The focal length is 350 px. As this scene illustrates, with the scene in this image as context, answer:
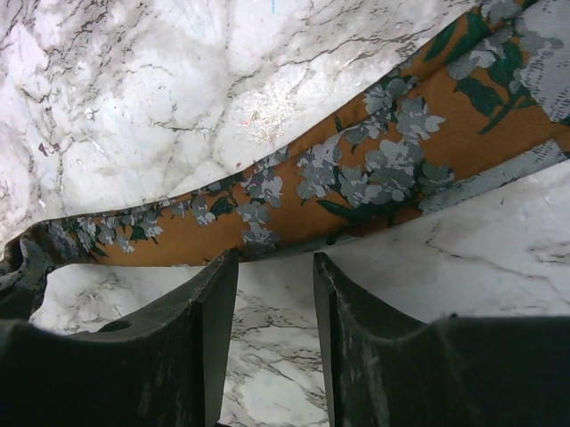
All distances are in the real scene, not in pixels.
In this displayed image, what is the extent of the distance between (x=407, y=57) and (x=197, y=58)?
86 mm

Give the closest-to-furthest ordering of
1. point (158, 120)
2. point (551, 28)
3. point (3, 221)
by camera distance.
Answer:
point (551, 28) < point (158, 120) < point (3, 221)

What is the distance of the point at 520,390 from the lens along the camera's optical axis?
3.0 centimetres

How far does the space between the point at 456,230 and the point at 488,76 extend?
5.1 cm

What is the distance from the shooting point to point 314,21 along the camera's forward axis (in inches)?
4.71

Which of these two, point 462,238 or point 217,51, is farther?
point 217,51

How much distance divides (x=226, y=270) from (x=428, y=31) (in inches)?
4.06

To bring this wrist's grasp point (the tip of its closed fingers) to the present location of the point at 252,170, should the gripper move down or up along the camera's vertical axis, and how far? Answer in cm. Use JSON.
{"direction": "up", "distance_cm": 3.8}

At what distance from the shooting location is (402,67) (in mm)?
110

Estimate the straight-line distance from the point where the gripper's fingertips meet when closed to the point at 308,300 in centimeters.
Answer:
2.9

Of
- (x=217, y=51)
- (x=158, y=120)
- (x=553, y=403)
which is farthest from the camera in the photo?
(x=158, y=120)

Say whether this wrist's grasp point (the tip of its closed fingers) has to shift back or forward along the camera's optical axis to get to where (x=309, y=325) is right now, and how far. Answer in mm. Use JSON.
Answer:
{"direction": "forward", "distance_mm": 20}

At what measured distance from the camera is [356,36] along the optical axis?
0.377 feet

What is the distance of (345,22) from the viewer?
11.5 centimetres

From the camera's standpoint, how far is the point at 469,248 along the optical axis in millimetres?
121

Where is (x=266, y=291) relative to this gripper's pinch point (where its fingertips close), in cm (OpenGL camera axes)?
(-0.5, -1.8, -2.5)

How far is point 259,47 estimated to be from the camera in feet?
0.434

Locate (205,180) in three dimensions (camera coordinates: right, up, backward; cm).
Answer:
(-4.0, 1.7, -16.8)

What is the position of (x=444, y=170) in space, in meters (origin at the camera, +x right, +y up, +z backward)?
(0.049, 0.014, -0.109)

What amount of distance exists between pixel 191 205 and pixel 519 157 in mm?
127

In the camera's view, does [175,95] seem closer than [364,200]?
No

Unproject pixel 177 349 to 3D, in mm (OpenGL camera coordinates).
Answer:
(-23, -28, -74)

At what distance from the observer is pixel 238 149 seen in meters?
0.153

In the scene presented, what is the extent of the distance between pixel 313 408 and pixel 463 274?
0.380ft

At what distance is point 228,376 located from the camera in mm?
215

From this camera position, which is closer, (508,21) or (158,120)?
(508,21)
